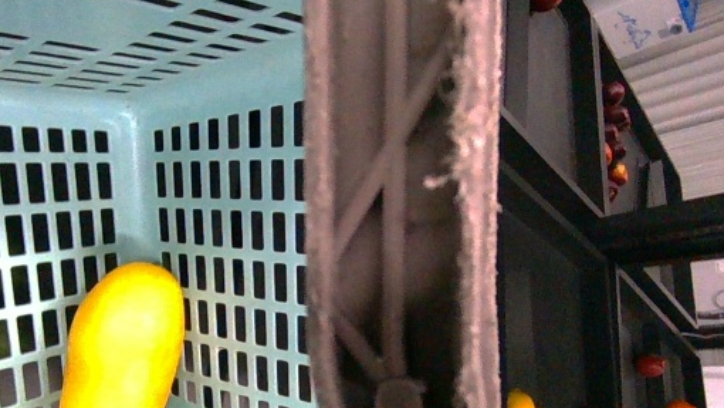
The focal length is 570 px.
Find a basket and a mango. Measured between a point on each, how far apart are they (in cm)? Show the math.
Basket: at (216, 208), depth: about 31.4 cm
Mango: at (118, 364), depth: about 29.8 cm
Offset in the image plane: about 9.8 cm
Depth offset = 31.4 - 29.8 = 1.6 cm
Total distance = sqrt(offset in the image plane^2 + depth offset^2) = sqrt(9.8^2 + 1.6^2) = 9.9 cm
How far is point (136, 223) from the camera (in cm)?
34.9
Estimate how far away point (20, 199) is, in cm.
30.1
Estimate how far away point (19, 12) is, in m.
0.193
